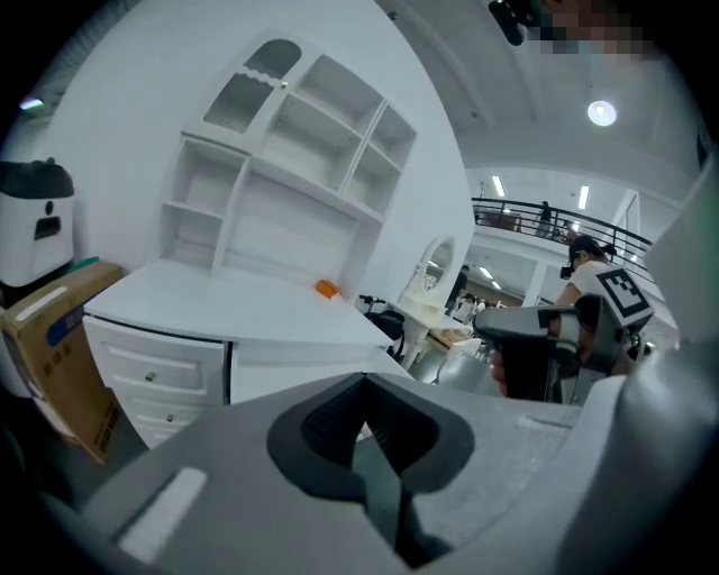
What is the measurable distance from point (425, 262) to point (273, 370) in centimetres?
141.7

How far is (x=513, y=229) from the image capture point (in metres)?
2.66

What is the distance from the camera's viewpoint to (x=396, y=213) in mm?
1116

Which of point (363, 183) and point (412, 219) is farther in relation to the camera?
point (412, 219)

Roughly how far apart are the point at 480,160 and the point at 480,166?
185mm

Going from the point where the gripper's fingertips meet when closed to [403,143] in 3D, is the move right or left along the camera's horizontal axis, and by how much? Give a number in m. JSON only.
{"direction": "right", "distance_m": 0.249}

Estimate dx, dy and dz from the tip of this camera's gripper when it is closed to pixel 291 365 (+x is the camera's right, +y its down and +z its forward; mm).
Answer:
(-235, 194, 392)

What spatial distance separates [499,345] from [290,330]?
1.609 ft

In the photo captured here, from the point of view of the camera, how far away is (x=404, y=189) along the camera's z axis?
1.08m

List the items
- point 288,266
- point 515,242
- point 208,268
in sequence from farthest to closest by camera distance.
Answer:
point 515,242 → point 288,266 → point 208,268

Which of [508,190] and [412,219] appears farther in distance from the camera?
[508,190]

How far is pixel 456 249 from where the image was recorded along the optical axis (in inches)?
70.10

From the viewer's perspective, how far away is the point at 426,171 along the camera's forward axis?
1121mm

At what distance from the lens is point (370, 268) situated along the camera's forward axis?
1.17 m

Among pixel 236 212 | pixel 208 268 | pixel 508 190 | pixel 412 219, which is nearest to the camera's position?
pixel 208 268

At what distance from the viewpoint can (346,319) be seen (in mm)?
738

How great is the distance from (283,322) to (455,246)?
1.90 m

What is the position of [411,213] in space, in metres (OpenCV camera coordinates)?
(0.382, -0.577, 1.199)

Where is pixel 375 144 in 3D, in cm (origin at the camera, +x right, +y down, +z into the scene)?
(9.0, -91.6, 87.3)

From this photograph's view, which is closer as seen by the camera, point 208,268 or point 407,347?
point 208,268

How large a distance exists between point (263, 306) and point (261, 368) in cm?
21.3

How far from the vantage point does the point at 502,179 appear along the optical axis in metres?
3.12

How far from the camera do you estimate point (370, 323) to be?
799mm

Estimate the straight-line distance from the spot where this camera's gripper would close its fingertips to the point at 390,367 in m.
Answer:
0.58

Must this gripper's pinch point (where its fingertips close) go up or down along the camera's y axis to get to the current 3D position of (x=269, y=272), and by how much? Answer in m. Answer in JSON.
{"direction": "up", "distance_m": 0.147}

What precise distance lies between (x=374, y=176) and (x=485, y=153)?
13.377 ft

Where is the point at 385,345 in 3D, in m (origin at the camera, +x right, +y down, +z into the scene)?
(0.100, 0.227, 0.668)
